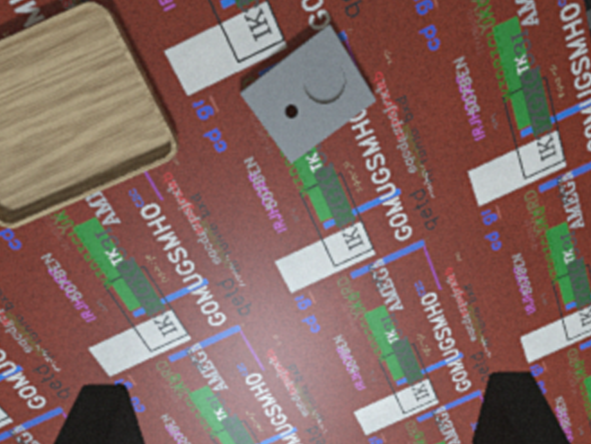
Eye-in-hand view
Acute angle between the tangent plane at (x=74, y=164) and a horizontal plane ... 0°
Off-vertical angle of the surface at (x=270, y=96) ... 90°
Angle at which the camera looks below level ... 73°
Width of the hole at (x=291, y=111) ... 1.0 centimetres
